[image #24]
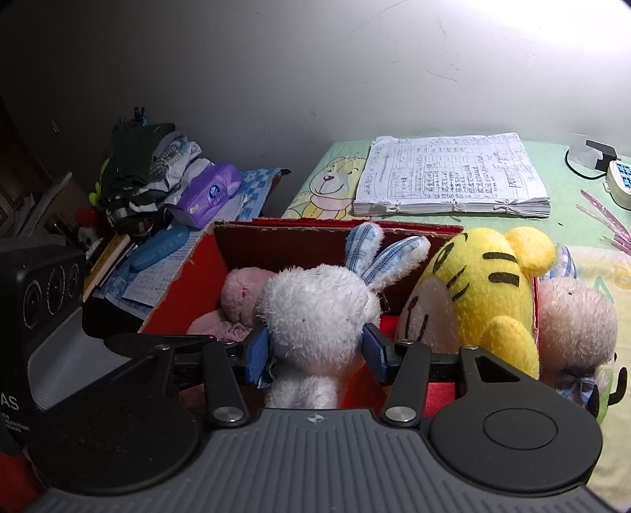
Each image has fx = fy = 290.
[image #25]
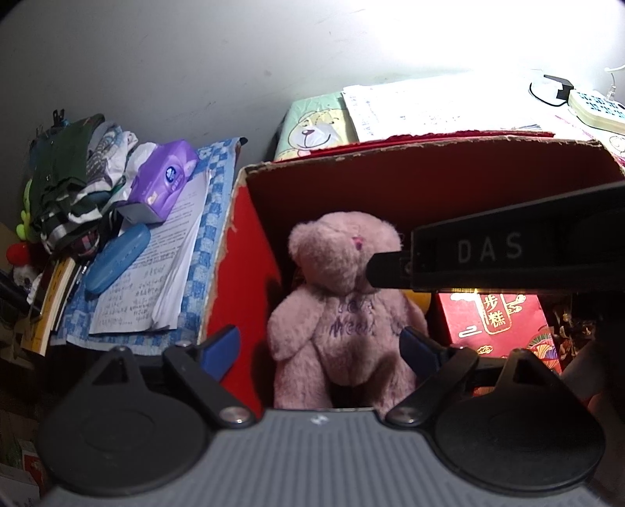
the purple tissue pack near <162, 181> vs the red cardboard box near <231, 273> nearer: The red cardboard box.
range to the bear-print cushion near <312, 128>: 0.436 meters.
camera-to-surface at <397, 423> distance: 0.057 meters.
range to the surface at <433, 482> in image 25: 0.038 meters.
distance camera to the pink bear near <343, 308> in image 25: 0.160 meters.
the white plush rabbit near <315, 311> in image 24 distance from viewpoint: 0.129 meters.
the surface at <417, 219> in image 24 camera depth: 0.378 meters.
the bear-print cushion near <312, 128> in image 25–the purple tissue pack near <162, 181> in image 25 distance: 0.259 meters.
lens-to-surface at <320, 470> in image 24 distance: 0.040 meters.
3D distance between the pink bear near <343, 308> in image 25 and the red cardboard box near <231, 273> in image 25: 0.067 meters.
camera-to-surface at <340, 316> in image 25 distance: 0.159 meters.
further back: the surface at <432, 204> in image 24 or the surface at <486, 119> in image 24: The surface at <486, 119> in image 24.
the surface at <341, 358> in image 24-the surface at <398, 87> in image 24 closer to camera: The surface at <341, 358> in image 24.
